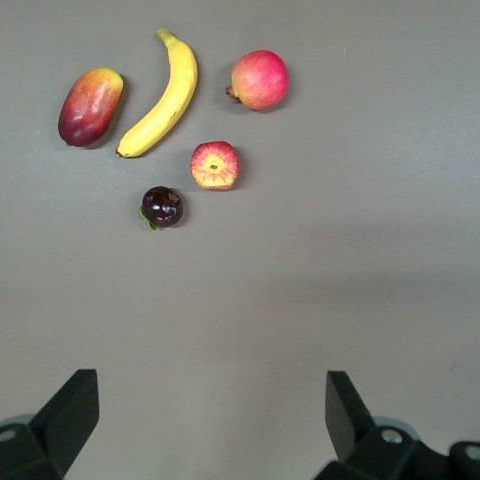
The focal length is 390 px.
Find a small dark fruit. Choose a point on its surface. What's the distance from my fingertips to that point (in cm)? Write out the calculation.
Where the fingertips would meet: pixel (211, 390), depth: about 16.4 cm
Small dark fruit: pixel (163, 209), depth: about 55.4 cm
Forward = object depth - fingertip depth = 55.4 - 16.4 = 39.0 cm
Right of the fingertips: about -9.4 cm
Down from the fingertips: about -11.2 cm
Distance = sqrt(forward^2 + right^2 + down^2) = sqrt(39.0^2 + (-9.4)^2 + (-11.2)^2) = 41.7 cm
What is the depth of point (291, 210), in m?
0.601
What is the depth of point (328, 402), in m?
0.146
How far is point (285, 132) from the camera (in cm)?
58.4
